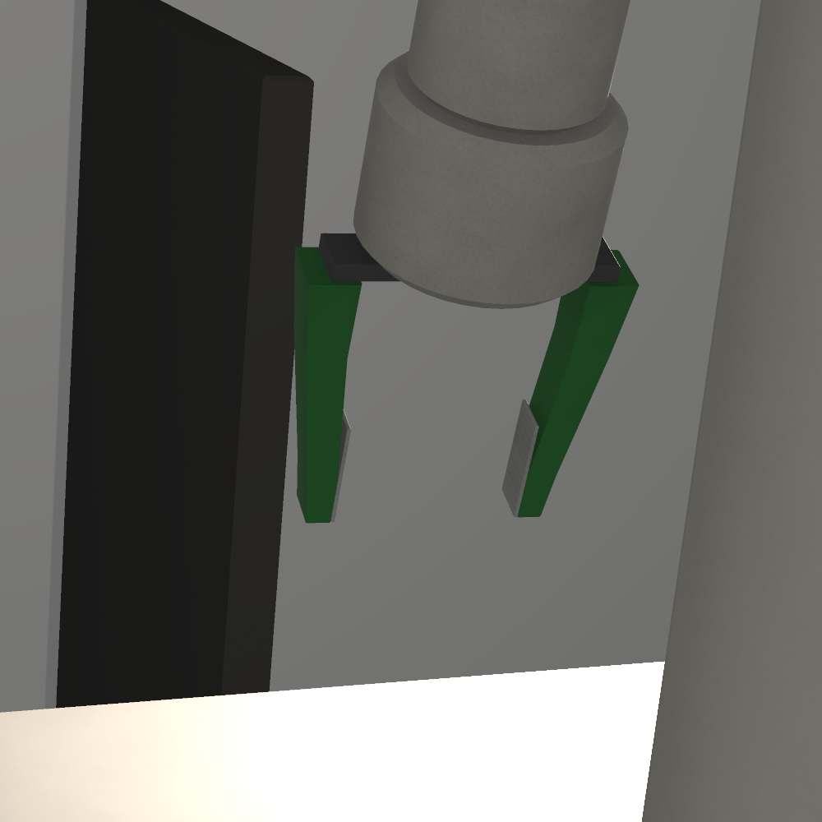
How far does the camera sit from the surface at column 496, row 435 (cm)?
318 cm

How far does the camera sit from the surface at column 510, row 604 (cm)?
328 cm

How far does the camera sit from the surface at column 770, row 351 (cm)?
28 cm

